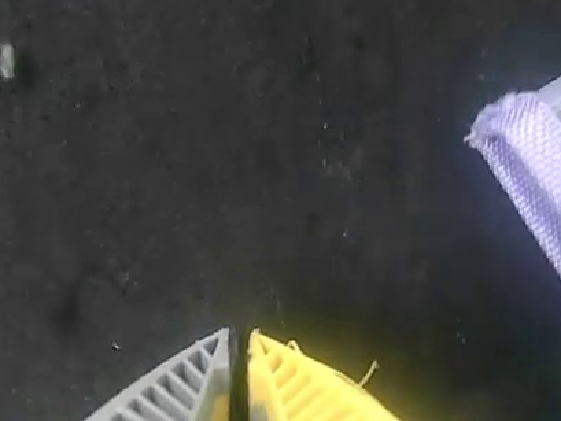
Query: Say the depth of point (103, 200). [m] Just the number.
Result: 0.156
Query: Is point (446, 369) less than 0.07 metres from the camera? Answer yes or no.
Result: no
Query: Can you estimate how far point (354, 92) is from point (103, 200) (m)? Just the number.
Result: 0.067
Query: What's the depth to point (509, 17) (m)? Just the number.
Result: 0.149
Query: Estimate the distance between the camera and point (310, 309). [m] Just the number.
Result: 0.145
